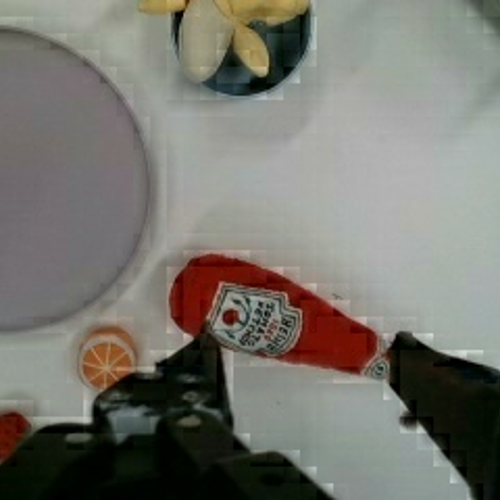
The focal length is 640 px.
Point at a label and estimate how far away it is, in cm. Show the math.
Location: (253, 319)
Edges: (210, 313), (300, 328)
Span in pixels = √((300 − 210)² + (328 − 313)²) = 91 px
True span ≈ 7.0 cm
Depth = focal length × true span ÷ span in pixels = 640 × 7.0 ÷ 91 = 49.2 cm
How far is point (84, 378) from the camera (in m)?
0.535
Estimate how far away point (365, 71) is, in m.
0.555
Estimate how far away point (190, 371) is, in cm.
13.7
